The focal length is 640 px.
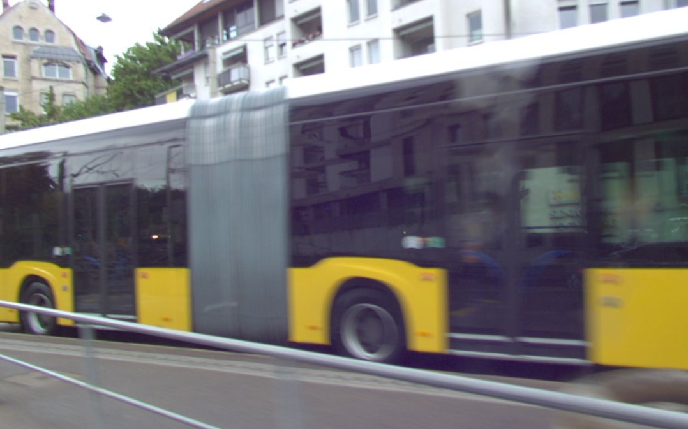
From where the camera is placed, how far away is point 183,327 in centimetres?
824

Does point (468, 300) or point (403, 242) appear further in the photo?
point (403, 242)

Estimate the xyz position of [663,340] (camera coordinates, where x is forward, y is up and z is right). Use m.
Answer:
(5.18, -1.02, 2.66)

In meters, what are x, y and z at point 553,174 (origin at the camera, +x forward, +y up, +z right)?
(5.70, 0.35, 1.89)

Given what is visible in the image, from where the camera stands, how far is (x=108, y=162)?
8974 millimetres

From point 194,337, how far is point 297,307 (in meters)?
3.02

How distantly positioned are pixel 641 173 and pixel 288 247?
14.2ft

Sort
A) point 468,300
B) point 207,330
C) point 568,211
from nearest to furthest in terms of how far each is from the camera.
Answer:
1. point 568,211
2. point 468,300
3. point 207,330

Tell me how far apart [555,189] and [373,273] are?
6.74 feet

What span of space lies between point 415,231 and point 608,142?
111 inches

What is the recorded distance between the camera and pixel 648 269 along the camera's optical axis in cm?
527

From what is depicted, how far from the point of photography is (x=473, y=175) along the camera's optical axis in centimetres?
691

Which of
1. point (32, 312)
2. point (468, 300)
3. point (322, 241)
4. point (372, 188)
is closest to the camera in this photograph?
point (468, 300)

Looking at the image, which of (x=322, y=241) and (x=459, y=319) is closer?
(x=459, y=319)

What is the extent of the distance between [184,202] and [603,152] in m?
5.26

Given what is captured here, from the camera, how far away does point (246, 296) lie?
25.3ft

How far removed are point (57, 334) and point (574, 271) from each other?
7140 millimetres

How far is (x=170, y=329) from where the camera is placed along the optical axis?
8.34 m

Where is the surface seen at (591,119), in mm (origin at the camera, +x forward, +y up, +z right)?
(5565, 813, 2174)

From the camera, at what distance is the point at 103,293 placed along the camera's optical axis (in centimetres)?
909

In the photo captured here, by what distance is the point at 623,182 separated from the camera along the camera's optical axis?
768cm

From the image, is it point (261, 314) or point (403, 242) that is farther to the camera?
point (261, 314)

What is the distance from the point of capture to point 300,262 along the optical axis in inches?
283
